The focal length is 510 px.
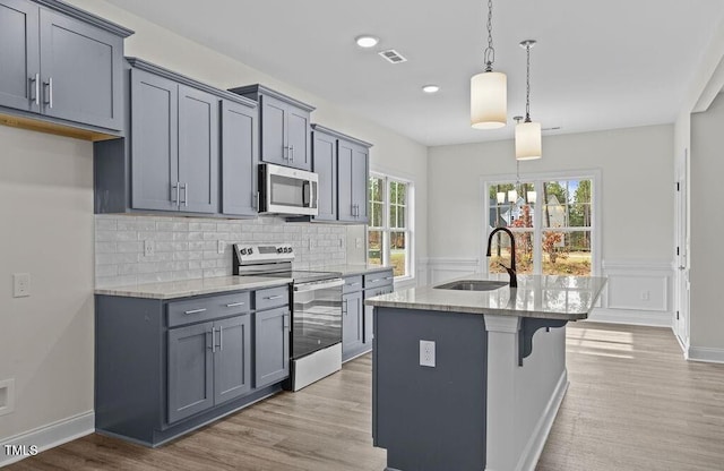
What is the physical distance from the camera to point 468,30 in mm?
3656

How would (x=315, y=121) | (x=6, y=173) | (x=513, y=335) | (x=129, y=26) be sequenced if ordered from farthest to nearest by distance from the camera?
(x=315, y=121), (x=129, y=26), (x=6, y=173), (x=513, y=335)

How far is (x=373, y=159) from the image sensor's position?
21.2 ft

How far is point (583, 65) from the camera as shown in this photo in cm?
441

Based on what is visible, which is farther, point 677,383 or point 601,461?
point 677,383

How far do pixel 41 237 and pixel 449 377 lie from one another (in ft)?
7.78

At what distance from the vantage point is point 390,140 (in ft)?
22.9

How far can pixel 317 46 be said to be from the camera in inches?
157

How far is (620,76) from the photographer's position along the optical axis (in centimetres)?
473

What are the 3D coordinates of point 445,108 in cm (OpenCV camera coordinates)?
(94, -144, 581)

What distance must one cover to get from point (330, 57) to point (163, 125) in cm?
160

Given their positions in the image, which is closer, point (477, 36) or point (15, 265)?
point (15, 265)

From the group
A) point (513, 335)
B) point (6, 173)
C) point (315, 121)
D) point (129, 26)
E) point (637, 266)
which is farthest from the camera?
point (637, 266)

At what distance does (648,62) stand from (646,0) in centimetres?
133

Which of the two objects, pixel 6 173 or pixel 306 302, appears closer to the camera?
pixel 6 173

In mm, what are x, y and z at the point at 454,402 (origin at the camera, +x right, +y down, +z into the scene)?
(436, 790, 2432)

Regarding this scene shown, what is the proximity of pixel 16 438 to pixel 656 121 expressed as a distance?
23.8 ft

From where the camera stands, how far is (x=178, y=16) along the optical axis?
3434 millimetres

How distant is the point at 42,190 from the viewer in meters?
2.90

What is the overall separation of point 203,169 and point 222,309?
981 mm

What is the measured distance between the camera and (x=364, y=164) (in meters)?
5.76

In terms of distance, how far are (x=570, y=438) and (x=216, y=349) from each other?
2.23m

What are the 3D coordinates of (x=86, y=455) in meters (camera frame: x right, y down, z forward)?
(-1.51, 1.21, 2.81)
